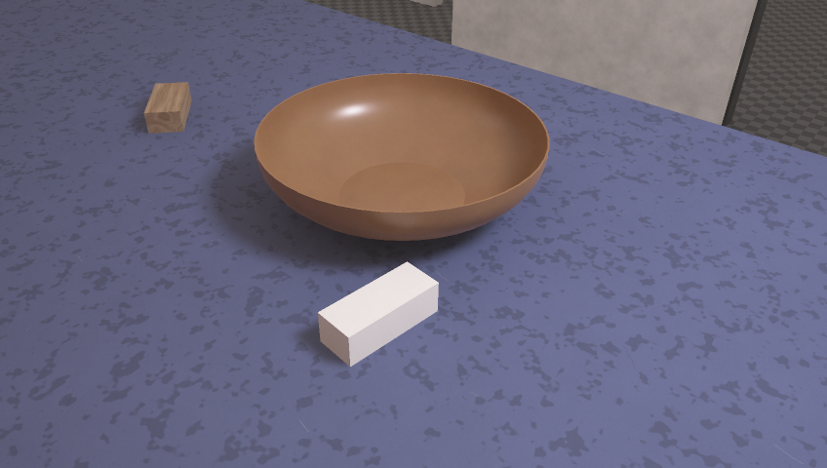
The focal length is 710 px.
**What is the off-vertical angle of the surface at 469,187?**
~68°

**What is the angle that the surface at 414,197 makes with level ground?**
~0°

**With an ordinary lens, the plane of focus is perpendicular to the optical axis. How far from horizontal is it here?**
~54°

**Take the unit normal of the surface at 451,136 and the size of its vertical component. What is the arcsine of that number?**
~60°

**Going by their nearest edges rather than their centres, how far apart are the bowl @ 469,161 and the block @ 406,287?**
~1.5 cm

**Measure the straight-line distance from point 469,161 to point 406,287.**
~17.9 cm

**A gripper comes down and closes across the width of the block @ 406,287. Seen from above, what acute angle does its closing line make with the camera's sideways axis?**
~46°

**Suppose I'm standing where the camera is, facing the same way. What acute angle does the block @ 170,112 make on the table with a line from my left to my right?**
~82°

